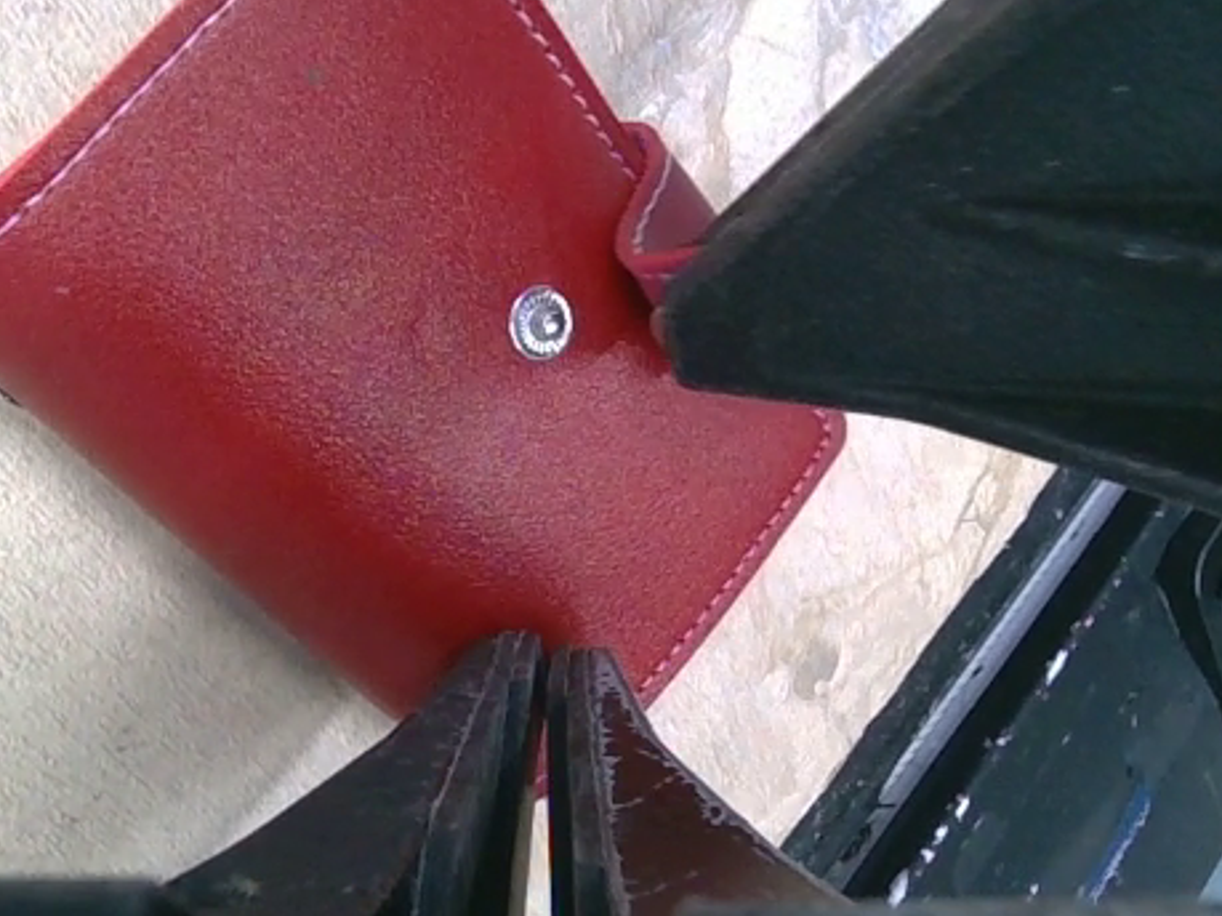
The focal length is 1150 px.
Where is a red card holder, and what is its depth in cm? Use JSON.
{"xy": [235, 270], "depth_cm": 12.2}
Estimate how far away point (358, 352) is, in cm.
13.1
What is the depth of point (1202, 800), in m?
0.321
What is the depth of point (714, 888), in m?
0.074
